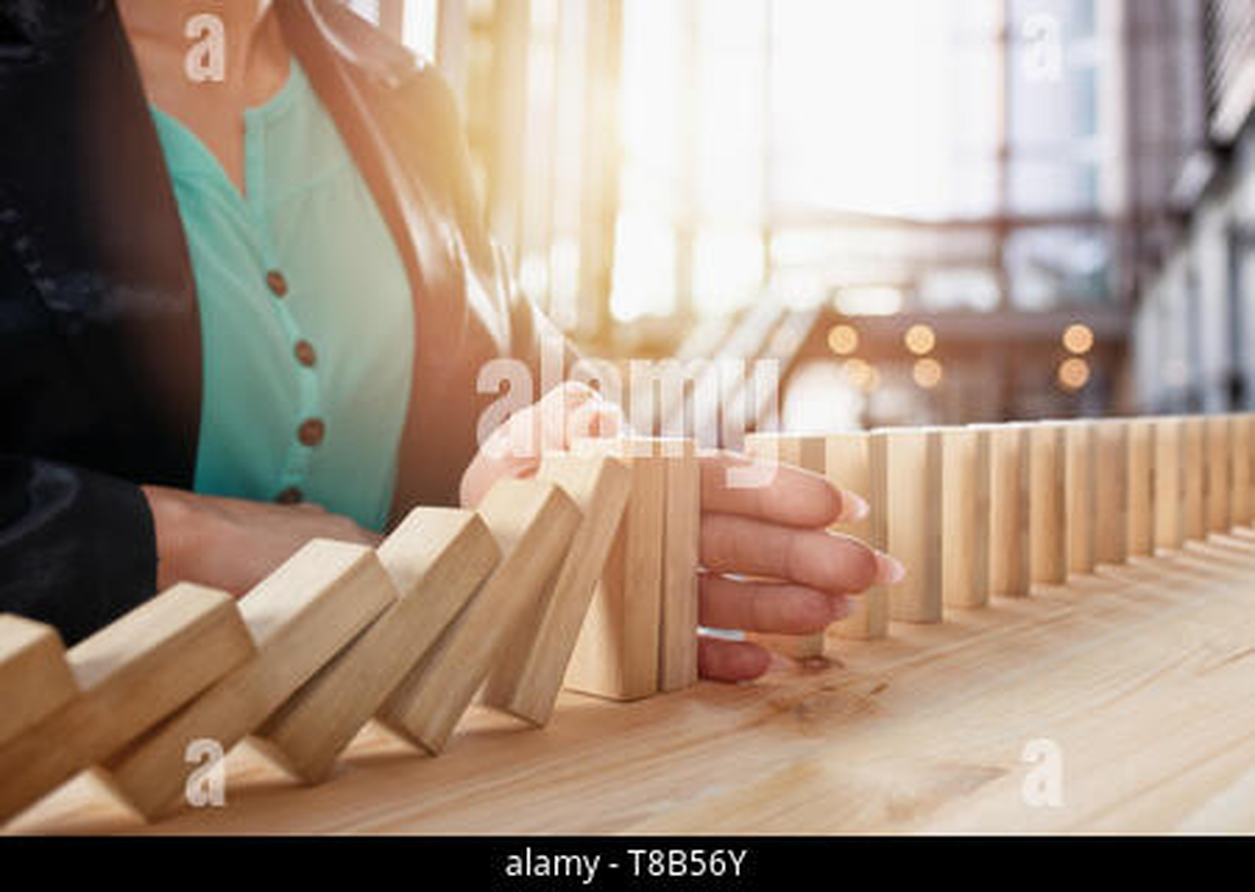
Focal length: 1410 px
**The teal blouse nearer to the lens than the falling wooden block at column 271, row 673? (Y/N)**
N

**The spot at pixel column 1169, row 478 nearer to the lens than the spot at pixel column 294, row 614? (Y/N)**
N

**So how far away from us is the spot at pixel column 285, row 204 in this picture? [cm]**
approx. 75.7 centimeters

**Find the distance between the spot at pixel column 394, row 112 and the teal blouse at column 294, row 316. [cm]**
approx. 15.8 centimeters

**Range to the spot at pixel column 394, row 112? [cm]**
approx. 83.0 centimeters

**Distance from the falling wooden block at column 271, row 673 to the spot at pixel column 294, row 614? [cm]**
approx. 1.7 centimeters

